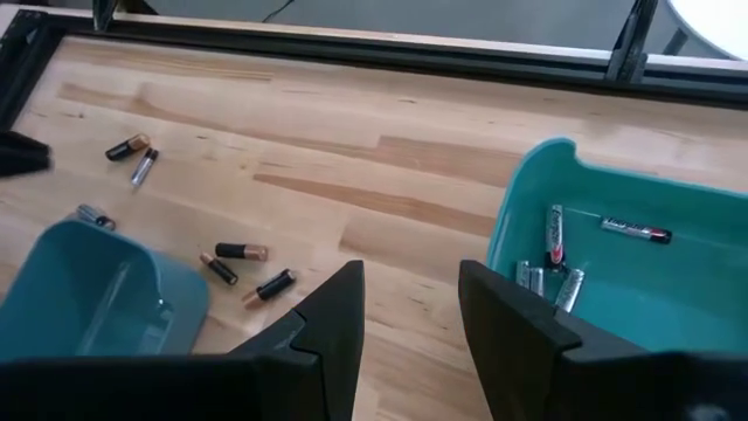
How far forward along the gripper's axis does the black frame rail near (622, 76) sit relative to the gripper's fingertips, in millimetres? Around 221 millimetres
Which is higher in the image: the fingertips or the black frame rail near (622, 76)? The black frame rail near (622, 76)
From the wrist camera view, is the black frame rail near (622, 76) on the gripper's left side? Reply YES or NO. NO
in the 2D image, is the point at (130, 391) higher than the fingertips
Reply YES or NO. NO
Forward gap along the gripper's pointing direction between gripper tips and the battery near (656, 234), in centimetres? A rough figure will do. Around 16 centimetres
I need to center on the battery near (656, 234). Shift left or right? Right
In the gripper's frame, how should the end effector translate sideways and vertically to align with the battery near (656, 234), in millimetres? Right: 190 millimetres / down: 56 millimetres
